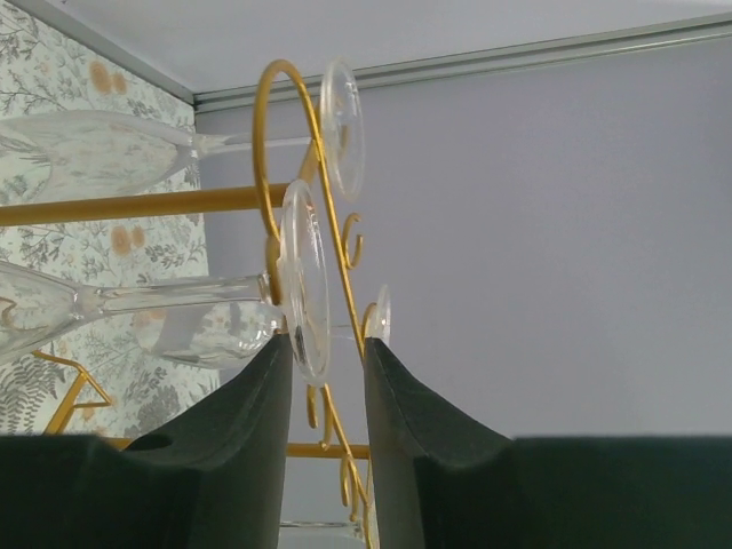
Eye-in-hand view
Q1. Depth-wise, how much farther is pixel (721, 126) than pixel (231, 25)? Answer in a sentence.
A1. It's 15.5 cm farther away.

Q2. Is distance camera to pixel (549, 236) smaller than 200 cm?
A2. yes

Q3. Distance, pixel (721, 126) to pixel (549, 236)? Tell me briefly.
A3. Close to 29.7 cm.

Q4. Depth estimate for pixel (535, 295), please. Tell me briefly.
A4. About 84.7 cm from the camera.

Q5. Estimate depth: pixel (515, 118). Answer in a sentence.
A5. I'd estimate 83.4 cm.

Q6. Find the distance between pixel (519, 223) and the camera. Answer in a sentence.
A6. The camera is 84.3 cm from pixel (519, 223).

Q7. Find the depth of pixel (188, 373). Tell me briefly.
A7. Depth: 75.0 cm.

